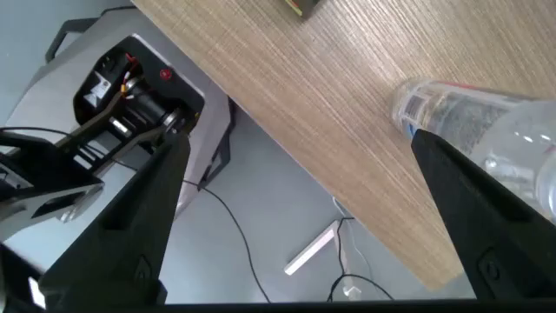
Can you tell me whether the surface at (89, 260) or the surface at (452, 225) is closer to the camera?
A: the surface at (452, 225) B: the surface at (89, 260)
B: the surface at (89, 260)
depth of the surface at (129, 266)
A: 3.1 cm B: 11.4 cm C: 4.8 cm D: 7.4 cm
D: 7.4 cm
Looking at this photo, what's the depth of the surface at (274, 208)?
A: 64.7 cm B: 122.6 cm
B: 122.6 cm
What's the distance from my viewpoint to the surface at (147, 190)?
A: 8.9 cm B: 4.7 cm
A: 8.9 cm
